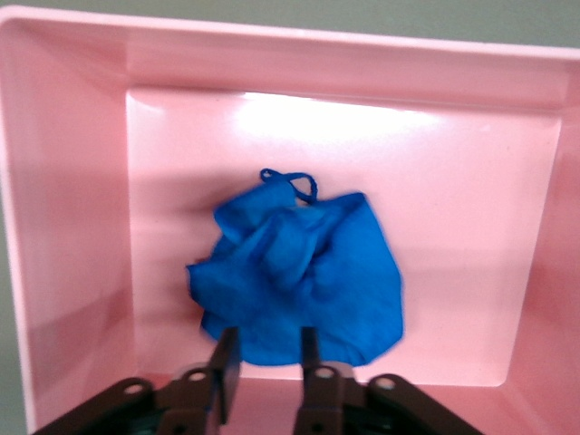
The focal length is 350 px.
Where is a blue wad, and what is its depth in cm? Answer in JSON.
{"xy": [304, 272], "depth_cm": 23.8}
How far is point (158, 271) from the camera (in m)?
0.26
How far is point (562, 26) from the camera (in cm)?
22.8
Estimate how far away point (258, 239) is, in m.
0.24
